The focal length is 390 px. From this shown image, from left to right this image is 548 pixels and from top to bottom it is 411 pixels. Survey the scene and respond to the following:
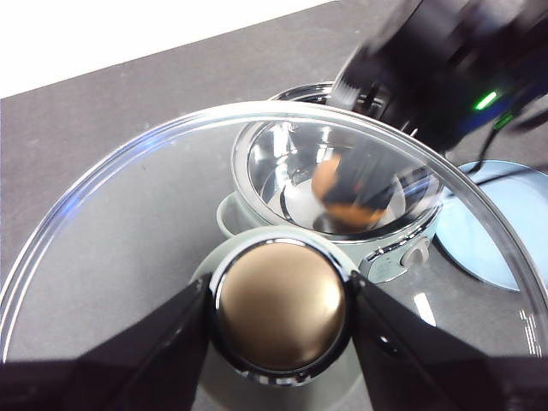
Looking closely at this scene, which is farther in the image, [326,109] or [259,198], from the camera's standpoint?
[259,198]

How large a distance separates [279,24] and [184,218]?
19.90 inches

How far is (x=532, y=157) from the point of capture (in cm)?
58.9

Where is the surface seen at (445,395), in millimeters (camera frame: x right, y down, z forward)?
(29, 33, 67)

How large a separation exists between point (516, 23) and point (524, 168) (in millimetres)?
375

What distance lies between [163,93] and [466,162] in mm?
534

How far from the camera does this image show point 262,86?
715mm

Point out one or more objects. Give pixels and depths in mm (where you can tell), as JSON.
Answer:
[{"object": "steamer", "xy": [257, 171], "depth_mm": 465}, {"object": "plate", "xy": [479, 240], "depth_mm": 507}, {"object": "glass lid", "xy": [128, 240]}, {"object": "potato", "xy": [330, 184]}]

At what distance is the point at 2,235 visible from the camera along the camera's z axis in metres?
0.556

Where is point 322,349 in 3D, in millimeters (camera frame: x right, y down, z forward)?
(11, 38, 104)

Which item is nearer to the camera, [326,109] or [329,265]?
[329,265]

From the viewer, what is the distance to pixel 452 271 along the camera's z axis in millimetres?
492

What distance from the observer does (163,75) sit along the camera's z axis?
753 mm

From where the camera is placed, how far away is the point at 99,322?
1.553 feet

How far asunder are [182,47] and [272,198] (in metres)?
0.474

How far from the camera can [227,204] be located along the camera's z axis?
427 millimetres

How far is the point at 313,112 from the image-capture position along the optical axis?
7.25 inches

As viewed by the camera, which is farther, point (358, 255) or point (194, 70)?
point (194, 70)
